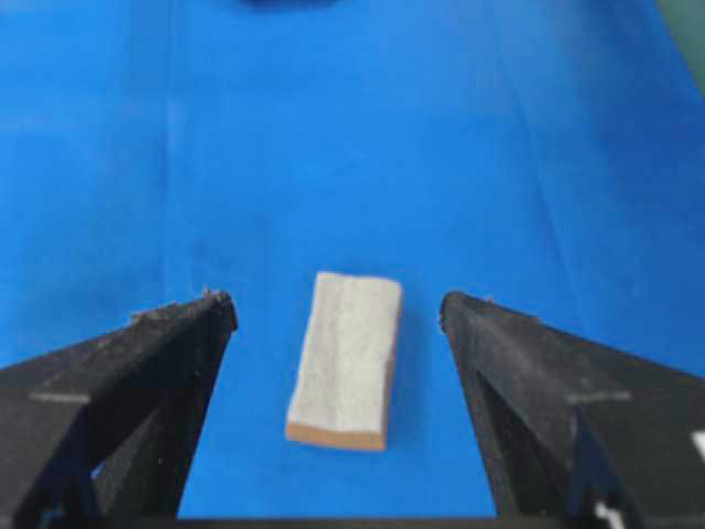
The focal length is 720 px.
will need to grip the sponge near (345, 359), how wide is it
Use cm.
around 5 centimeters
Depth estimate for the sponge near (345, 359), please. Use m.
around 0.43 meters
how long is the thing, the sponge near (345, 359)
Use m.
around 0.11 meters
